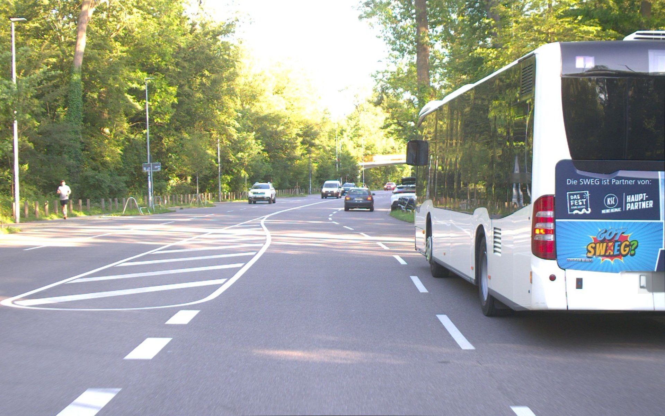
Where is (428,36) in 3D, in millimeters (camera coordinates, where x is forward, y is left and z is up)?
(51955, -4324, 7267)

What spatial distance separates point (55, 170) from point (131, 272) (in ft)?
163

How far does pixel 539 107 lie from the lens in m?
11.2

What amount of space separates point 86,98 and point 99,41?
4.90m

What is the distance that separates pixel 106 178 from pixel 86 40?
383 inches

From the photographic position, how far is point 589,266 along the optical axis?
10082 mm

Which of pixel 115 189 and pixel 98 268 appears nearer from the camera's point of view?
pixel 98 268

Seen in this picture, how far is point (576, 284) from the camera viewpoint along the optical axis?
10074mm

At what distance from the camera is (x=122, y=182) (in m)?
79.3

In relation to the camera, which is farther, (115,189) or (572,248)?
(115,189)

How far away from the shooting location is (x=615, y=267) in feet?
33.1

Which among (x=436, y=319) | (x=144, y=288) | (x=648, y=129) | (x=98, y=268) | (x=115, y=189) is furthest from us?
(x=115, y=189)

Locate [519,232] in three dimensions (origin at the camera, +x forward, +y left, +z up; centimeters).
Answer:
(1224, -195, -30)

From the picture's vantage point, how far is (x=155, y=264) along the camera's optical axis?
2408cm

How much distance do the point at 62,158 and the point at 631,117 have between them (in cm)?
6064

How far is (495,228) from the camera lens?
547 inches

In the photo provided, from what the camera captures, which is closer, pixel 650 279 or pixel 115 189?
pixel 650 279

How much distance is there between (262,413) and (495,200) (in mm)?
6245

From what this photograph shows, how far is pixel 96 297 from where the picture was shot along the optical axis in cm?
1701

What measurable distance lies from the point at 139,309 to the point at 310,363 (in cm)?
509

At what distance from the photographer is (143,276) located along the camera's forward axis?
21.2m

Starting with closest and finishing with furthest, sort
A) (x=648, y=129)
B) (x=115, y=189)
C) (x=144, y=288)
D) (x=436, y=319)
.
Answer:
(x=648, y=129)
(x=436, y=319)
(x=144, y=288)
(x=115, y=189)

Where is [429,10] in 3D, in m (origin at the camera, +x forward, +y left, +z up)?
(51.86, -4.33, 8.40)
